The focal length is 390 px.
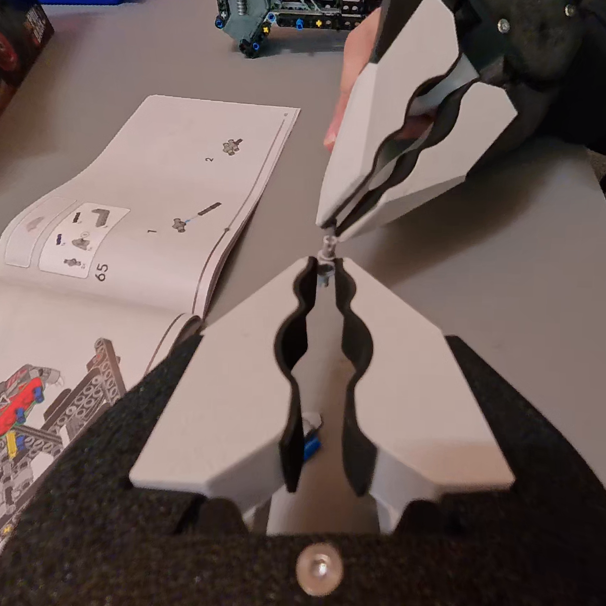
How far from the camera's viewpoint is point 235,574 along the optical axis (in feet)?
0.164

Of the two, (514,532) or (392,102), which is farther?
(392,102)

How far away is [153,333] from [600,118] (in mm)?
304

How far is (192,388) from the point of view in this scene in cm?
8.3

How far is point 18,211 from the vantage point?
25.9cm

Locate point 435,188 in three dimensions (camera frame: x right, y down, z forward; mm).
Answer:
(57, -49, 163)

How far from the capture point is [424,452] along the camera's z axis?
6.8 cm

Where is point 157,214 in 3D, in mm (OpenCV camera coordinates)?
(-86, -52, 236)

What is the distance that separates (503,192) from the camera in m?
0.237

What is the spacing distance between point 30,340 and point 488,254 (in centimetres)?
23.5

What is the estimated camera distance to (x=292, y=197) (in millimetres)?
248

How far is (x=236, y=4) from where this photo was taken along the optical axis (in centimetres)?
32.4

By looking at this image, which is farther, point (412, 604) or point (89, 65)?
point (89, 65)

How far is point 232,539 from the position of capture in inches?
2.13

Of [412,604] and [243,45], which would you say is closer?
[412,604]

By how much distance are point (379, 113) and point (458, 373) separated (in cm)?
11.1

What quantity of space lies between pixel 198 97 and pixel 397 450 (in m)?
0.332

